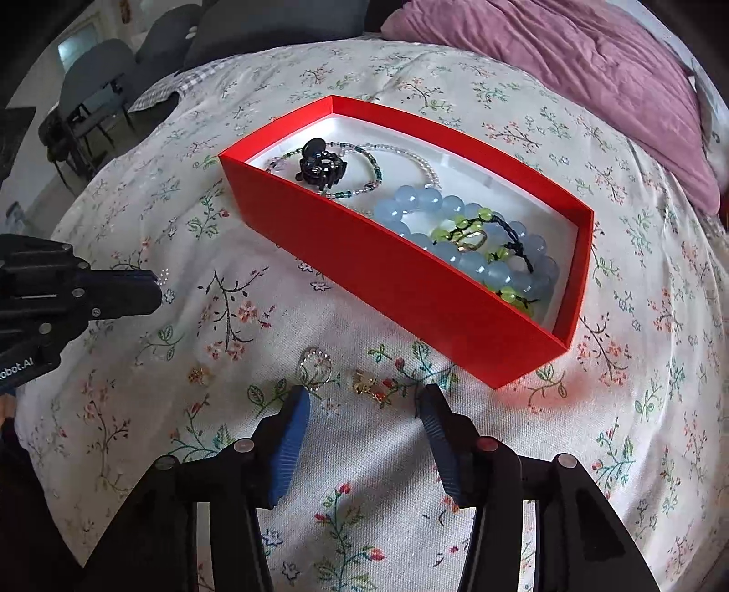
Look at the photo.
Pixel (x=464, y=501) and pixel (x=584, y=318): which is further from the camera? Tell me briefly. Pixel (x=584, y=318).
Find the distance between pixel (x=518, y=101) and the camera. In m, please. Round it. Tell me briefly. Roughly 0.21 meters from the viewpoint.
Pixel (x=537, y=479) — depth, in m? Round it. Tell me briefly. The depth is 0.06 meters.
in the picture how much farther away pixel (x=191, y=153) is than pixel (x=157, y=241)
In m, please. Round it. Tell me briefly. Something like 0.05 meters.
